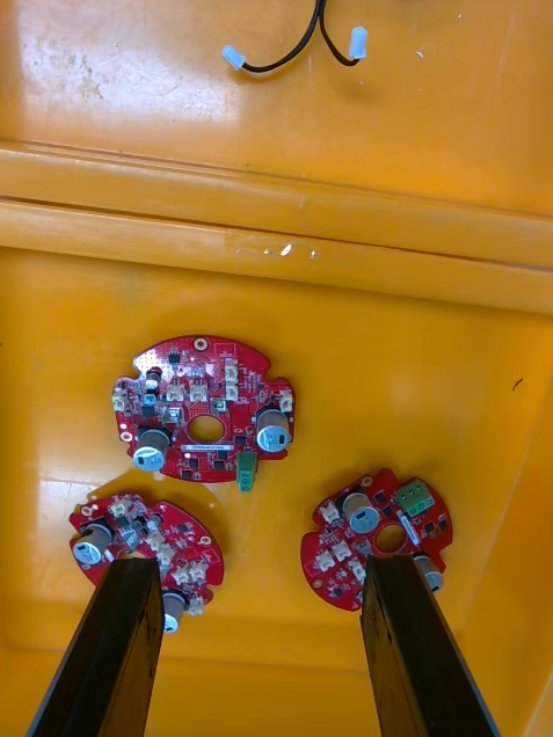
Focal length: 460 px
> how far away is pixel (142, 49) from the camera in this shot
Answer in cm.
The distance from the camera to pixel (142, 49) is 18.4 cm.
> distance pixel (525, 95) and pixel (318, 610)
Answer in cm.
The 3D distance between pixel (525, 95) and pixel (318, 610) comes to 30.2 cm.
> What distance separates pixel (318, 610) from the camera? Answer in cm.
In this image, the depth of pixel (318, 610) is roughly 29.5 cm.
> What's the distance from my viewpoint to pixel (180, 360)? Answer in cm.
In camera coordinates, pixel (180, 360) has a depth of 21.7 cm.
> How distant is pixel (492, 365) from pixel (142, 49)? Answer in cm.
The distance from pixel (142, 49) to pixel (492, 365) is 22.1 cm.
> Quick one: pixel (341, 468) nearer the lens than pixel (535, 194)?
No
